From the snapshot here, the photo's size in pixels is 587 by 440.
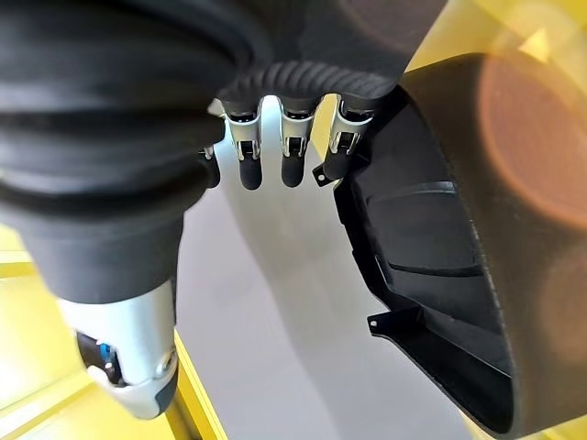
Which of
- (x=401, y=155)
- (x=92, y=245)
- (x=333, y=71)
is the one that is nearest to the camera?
(x=92, y=245)

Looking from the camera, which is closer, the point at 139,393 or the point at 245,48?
the point at 245,48

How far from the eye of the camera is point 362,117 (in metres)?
0.12

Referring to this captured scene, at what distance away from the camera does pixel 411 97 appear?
0.11m

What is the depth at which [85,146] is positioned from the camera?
45mm

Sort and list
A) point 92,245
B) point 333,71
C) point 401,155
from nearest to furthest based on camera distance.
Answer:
1. point 92,245
2. point 333,71
3. point 401,155

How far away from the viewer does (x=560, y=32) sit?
0.09m

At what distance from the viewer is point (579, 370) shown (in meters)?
0.09

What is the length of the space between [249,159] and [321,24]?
0.11 m

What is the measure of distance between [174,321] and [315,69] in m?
0.08

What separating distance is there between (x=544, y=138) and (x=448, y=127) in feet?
0.10

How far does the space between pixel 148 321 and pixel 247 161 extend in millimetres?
117

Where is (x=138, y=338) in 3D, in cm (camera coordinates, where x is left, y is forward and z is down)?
(3.6, 7.5, 2.7)

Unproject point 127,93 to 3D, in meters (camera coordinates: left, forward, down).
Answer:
(0.023, 0.044, -0.022)

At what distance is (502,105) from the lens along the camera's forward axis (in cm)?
9.9

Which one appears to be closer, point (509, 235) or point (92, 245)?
point (92, 245)

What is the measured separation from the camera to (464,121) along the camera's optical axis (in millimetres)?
102

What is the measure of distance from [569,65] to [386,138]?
90 mm

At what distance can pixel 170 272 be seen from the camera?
71 mm

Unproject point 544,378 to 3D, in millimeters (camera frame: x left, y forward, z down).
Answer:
(-85, 92, 46)

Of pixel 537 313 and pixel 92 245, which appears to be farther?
pixel 537 313

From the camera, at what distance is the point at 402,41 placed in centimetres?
7.1
